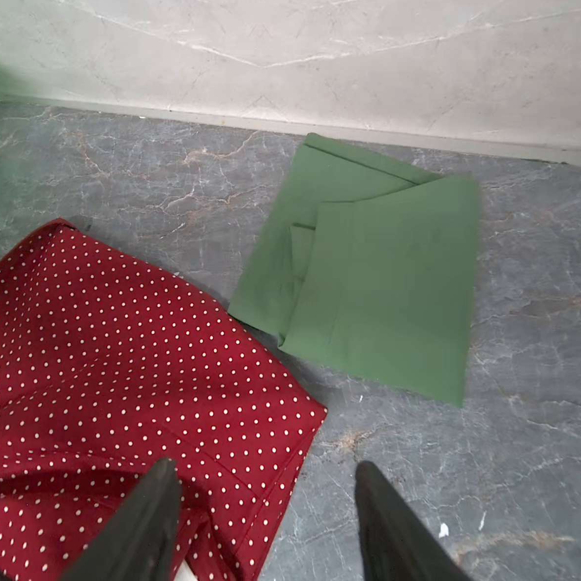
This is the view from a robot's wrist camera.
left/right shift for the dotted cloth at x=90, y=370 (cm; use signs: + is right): -17.7
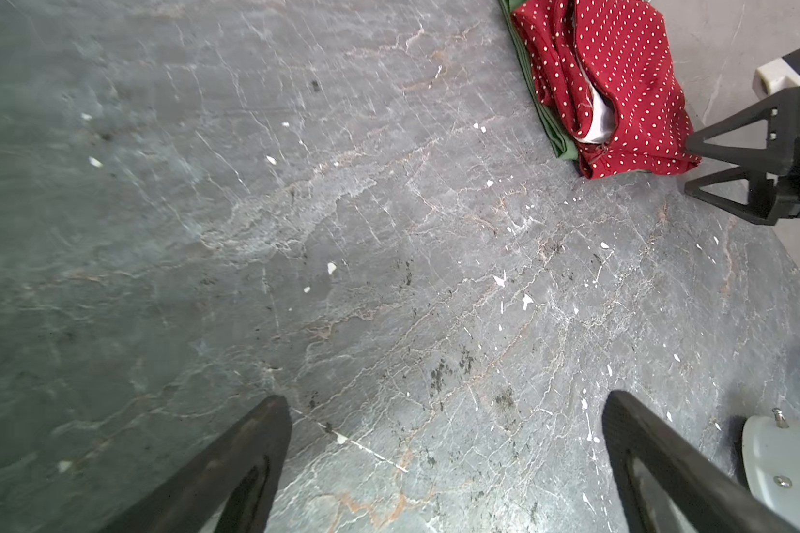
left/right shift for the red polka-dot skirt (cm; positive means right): 14.3
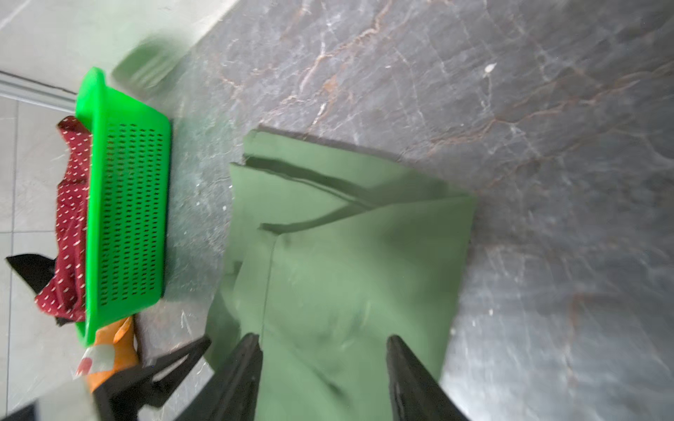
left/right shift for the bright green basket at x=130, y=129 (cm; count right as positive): -27.6
